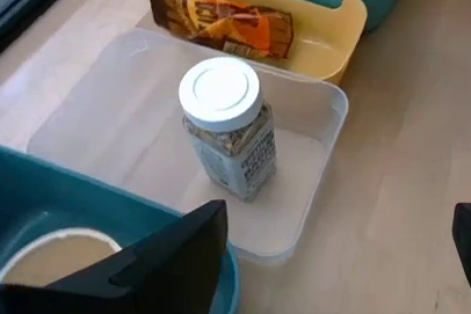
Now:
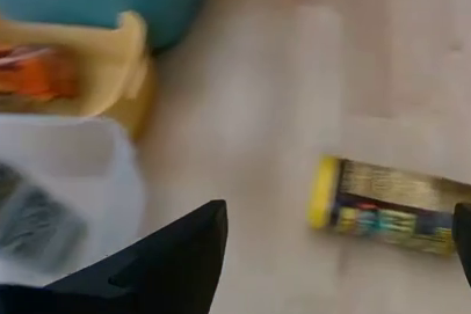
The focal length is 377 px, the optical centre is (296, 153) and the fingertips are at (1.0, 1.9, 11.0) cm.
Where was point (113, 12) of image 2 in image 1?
out of view
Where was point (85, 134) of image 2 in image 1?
[312, 95]
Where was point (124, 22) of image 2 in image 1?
[344, 4]
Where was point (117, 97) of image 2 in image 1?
[341, 68]
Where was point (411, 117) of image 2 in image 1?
out of view
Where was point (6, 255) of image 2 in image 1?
[239, 175]
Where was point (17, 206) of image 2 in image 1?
[260, 138]
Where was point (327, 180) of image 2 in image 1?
out of view
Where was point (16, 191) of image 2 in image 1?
[264, 126]
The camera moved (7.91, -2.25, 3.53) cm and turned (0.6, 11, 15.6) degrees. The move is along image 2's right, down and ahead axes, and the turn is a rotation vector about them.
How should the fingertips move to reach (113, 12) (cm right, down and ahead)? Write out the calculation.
In image 1: out of view, so can't triangulate
Depth ≈ 28.8 cm
Right of the camera ≈ -14.2 cm
Down from the camera ≈ -10.9 cm
Offset = (right, down, depth) − fingertips = (-14.2, -10.9, 28.8) − (1.0, 1.9, 11.0) = (-15.2, -12.8, 17.8) cm
Would closing now pinch that exact spot? no
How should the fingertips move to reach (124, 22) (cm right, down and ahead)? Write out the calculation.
In image 1: (344, 4)
Lens distortion: small
Without the rotation = (344, 4) rotated by (-0.6, -11, -15.6) degrees = (231, 10)
Shift in x = 231 − 124 = 107 px
Pixels from centre = 231 − 296 = -65 px
Depth = (focal length × move right − pixels from centre × move ahead) / shift = (377 × 7.91 − (-65) × 3.53) / 107 = (2982.07 − (-229.45)) / 107 = 3211.52 / 107 = 30.0 cm
Right of the camera = (x − centre x) × depth / focal length = (124 − 296) × 30.0 / 377 = -13.7 cm
Down from the camera = (y − centre y) × depth / focal length = (22 − 153) × 30.0 / 377 = -10.4 cm
Offset = (right, down, depth) − fingertips = (-13.7, -10.4, 30.0) − (1.0, 1.9, 11.0) = (-14.7, -12.3, 19.0) cm
Would closing now pinch that exact spot? no
